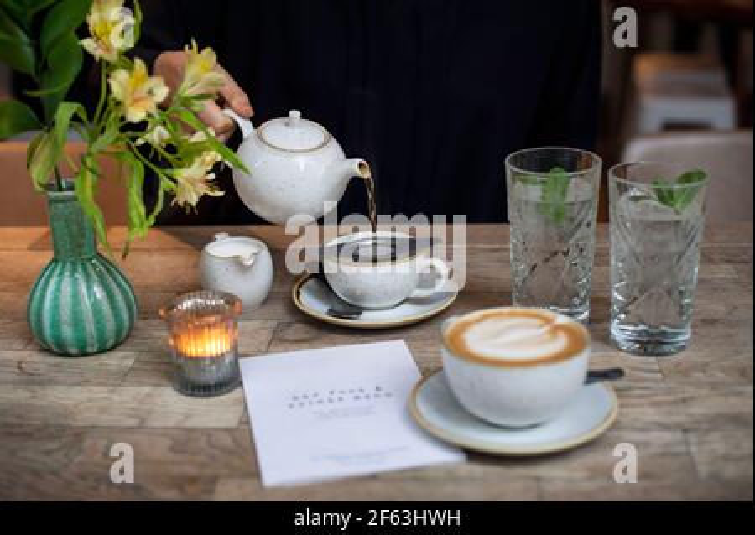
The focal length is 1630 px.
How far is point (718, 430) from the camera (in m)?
1.22
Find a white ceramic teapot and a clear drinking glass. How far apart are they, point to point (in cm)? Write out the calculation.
White ceramic teapot: at (291, 168), depth ~ 144.8 cm
Clear drinking glass: at (655, 255), depth ~ 133.5 cm
Difference in the image plane ~ 31.4 cm
Depth difference = 144.8 - 133.5 = 11.3 cm
Total distance = sqrt(difference in the image plane**2 + depth difference**2) = sqrt(31.4**2 + 11.3**2) = 33.4 cm
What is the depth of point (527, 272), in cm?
142.1
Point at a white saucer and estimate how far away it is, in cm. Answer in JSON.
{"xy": [505, 440], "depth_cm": 120.2}
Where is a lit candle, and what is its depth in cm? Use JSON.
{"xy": [203, 342], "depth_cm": 131.6}
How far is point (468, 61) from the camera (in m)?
1.91
